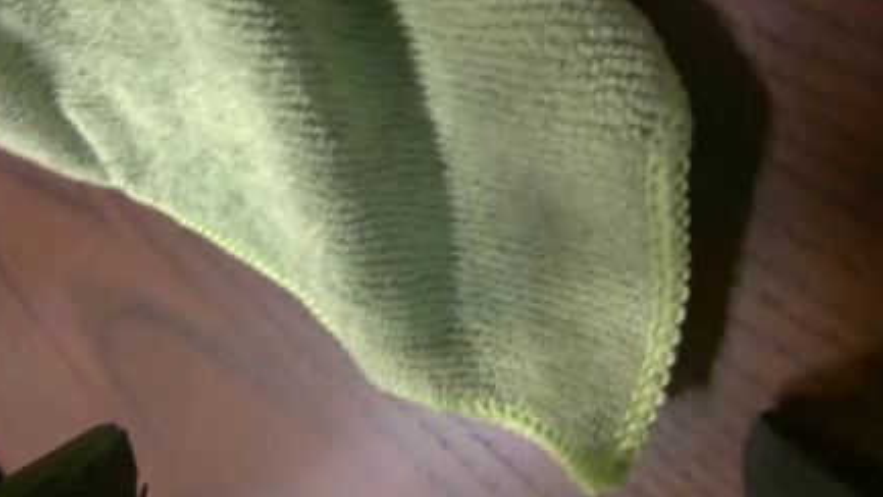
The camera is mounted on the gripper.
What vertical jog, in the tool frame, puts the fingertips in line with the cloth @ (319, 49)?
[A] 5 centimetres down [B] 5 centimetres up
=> [B] 5 centimetres up
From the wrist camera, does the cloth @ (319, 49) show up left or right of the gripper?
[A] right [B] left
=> [B] left
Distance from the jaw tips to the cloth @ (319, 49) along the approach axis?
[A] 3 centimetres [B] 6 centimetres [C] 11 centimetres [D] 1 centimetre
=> [A] 3 centimetres
